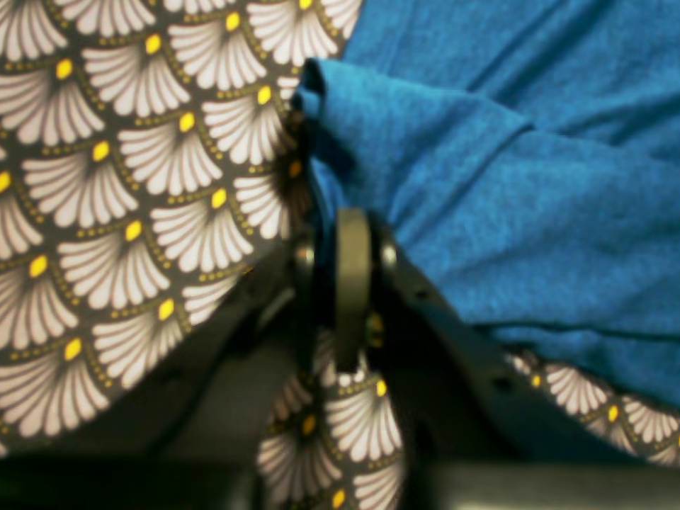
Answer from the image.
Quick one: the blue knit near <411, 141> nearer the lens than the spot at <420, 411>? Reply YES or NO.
NO.
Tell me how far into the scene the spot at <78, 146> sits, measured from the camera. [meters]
The depth of the spot at <78, 146> is 0.119 m.
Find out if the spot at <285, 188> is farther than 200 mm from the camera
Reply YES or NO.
NO.
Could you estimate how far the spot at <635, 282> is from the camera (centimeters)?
The spot at <635, 282> is at a depth of 14.6 cm.
